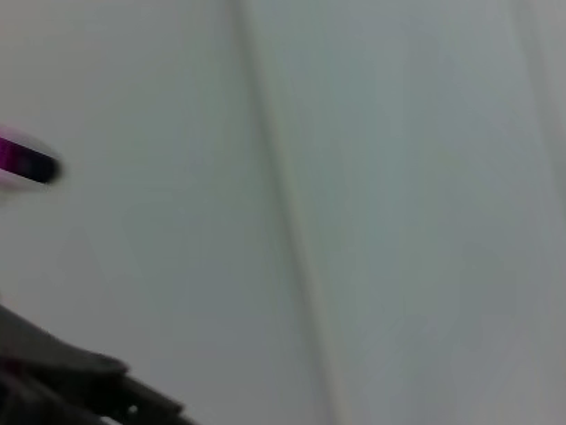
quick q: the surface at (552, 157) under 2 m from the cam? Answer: yes
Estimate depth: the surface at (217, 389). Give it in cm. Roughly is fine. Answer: 94 cm, roughly.
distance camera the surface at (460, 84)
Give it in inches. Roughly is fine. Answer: I'd estimate 27 in.
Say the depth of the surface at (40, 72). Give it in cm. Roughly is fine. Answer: 90 cm from the camera.
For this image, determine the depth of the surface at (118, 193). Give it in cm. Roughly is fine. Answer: Looks like 92 cm.
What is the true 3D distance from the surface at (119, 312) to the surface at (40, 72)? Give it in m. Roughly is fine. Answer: Roughly 0.27 m in a straight line.
